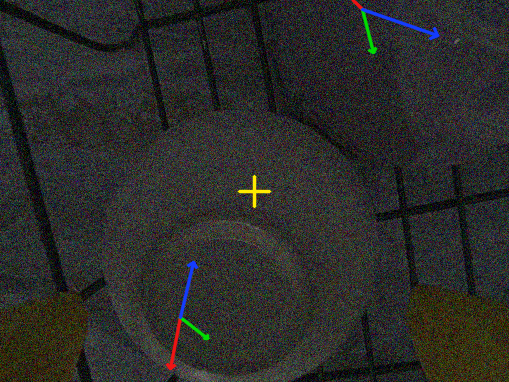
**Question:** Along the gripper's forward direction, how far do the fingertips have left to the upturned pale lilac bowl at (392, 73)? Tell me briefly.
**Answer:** 28 millimeters forward.

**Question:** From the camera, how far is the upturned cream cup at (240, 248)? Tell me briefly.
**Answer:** 90 millimeters.

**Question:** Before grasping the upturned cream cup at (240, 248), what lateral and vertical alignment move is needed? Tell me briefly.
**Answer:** 2 millimeters left and 17 millimeters up, then it's aligned.

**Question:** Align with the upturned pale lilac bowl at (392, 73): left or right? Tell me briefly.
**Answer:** Going by the photo, right.

